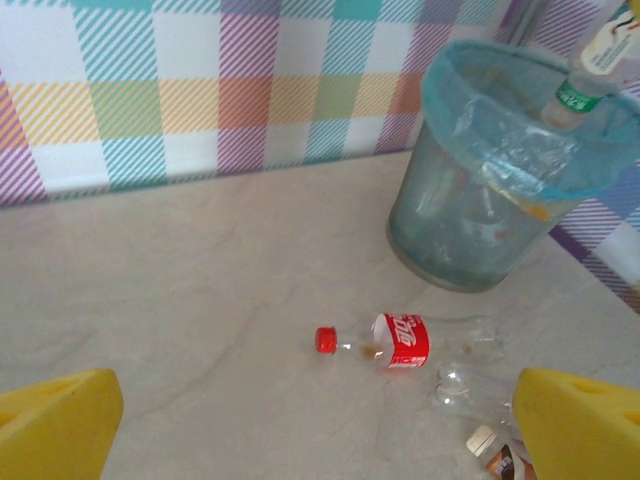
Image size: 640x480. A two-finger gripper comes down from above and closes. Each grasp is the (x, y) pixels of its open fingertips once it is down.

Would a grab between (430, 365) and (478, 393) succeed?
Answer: Yes

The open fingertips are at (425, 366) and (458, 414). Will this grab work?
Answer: No

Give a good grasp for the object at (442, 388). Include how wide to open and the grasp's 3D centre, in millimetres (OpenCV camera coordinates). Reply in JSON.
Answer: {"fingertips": [[432, 363], [458, 410]], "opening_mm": 61, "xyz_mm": [159, 177, 477]}

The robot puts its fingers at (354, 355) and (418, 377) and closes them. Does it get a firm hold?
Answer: No

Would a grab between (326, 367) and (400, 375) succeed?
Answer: No

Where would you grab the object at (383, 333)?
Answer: [[375, 314], [424, 371]]

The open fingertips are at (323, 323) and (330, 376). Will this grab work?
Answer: Yes

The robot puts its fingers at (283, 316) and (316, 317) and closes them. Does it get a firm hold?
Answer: No

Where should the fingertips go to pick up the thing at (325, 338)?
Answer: [[304, 348], [339, 348]]

